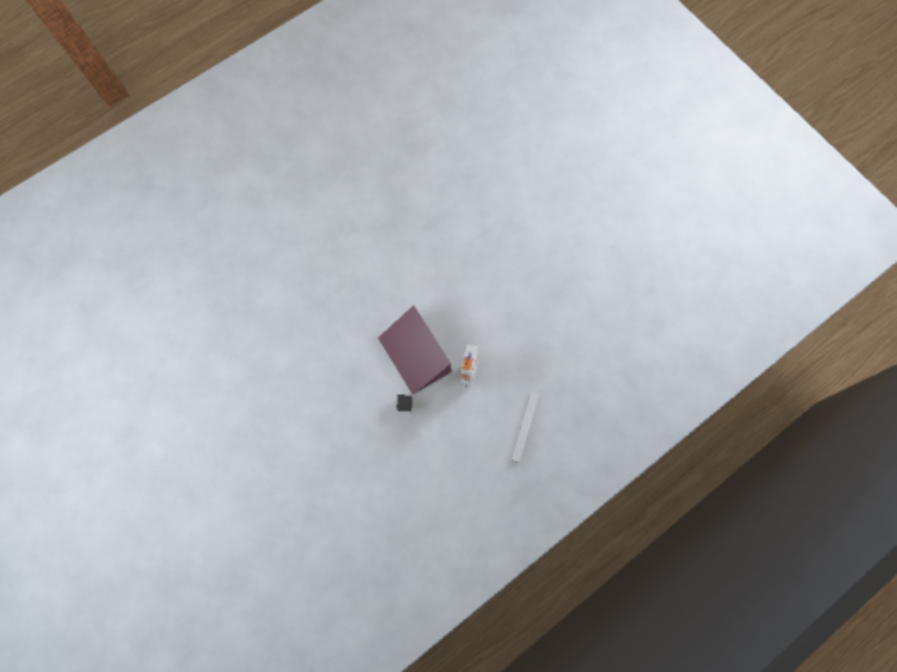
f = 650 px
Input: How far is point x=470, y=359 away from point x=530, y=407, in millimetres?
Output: 148
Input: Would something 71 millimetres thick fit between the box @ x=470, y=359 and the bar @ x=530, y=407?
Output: Yes
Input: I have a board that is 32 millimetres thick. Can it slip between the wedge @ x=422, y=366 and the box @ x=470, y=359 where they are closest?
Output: No
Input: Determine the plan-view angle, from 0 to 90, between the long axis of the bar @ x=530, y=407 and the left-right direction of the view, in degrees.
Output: 72
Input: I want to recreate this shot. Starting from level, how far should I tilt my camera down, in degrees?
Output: 70
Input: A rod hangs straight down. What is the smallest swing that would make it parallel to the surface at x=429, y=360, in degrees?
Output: 56
